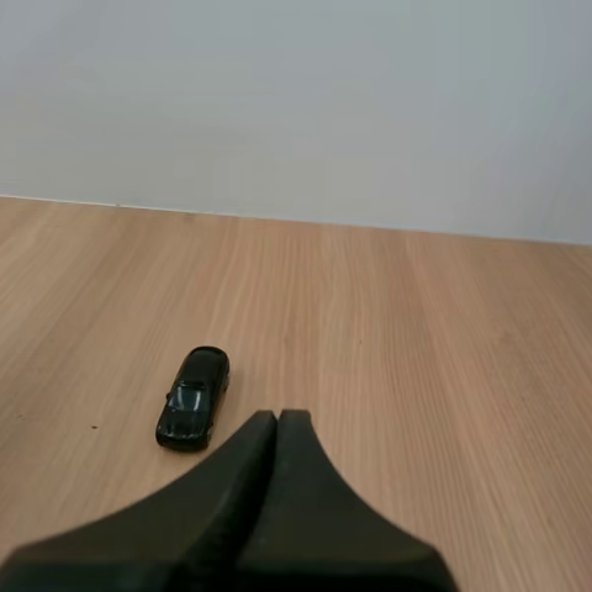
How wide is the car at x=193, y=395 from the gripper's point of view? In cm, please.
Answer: Approx. 2.7cm
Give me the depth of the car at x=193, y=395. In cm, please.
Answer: Approx. 26.0cm
